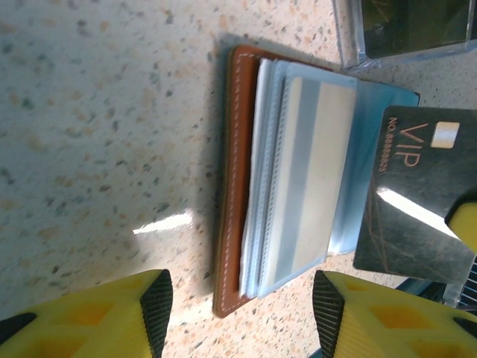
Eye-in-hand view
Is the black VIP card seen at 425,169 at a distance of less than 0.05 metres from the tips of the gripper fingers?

No.

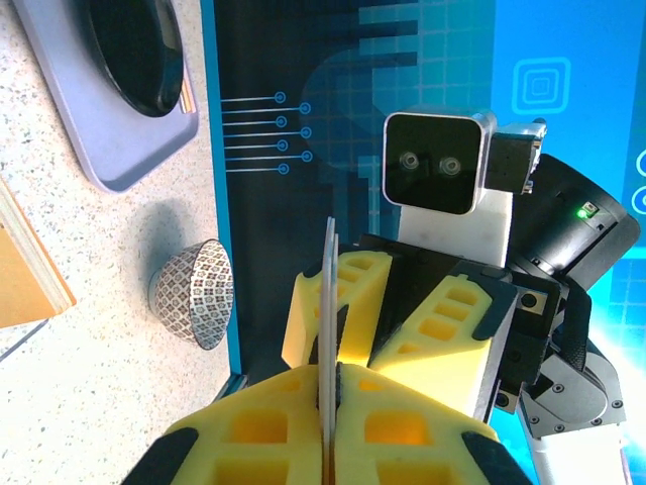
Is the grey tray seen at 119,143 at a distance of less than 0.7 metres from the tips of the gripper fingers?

Yes.

